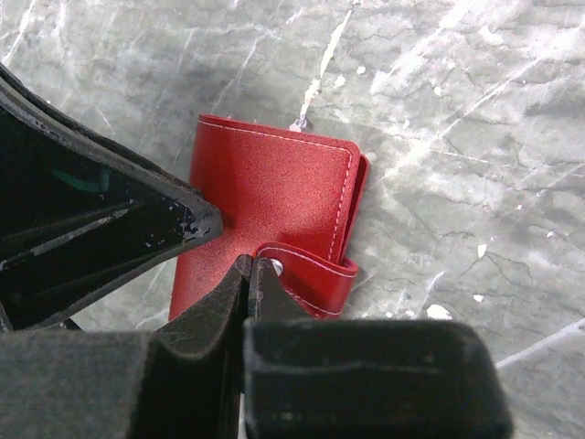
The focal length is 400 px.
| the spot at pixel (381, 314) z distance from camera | 0.16m |
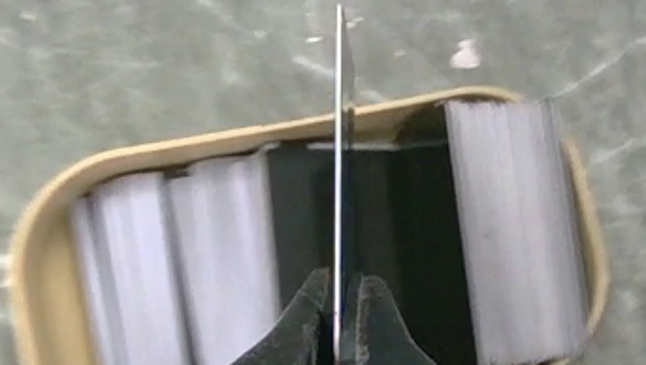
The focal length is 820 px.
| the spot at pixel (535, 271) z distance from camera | 0.26m |
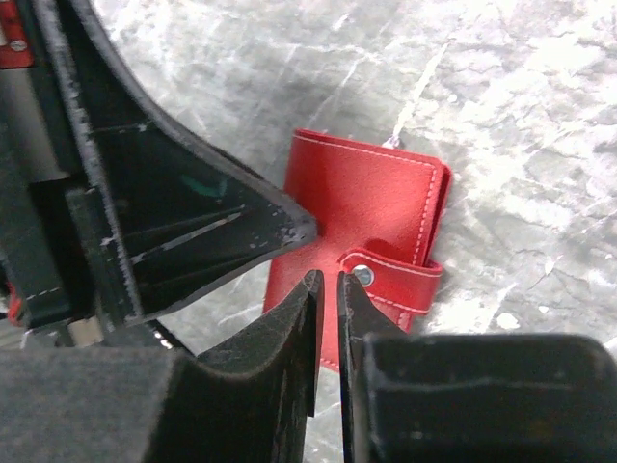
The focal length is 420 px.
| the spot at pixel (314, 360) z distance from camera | 0.12m |
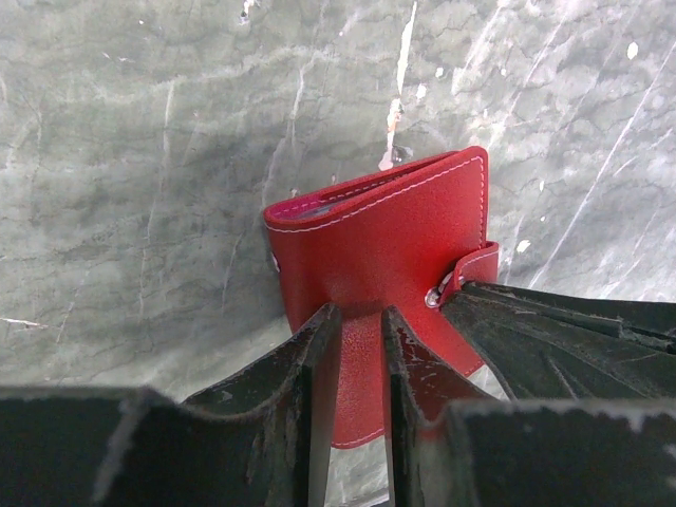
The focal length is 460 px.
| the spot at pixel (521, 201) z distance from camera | 0.19m |
